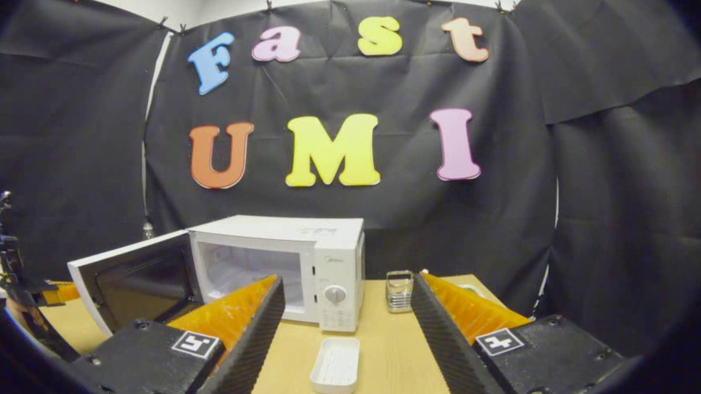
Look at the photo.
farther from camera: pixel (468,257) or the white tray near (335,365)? pixel (468,257)
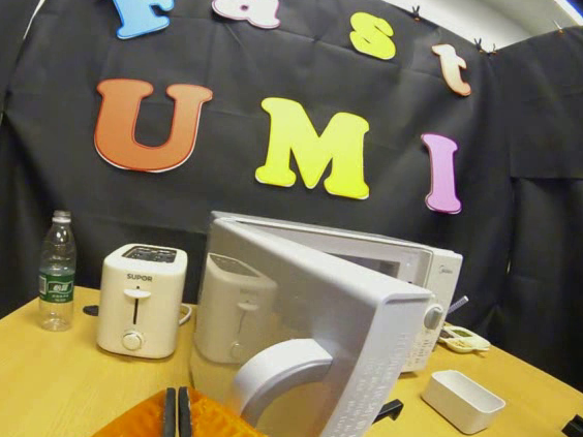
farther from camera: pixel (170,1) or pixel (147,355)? pixel (170,1)
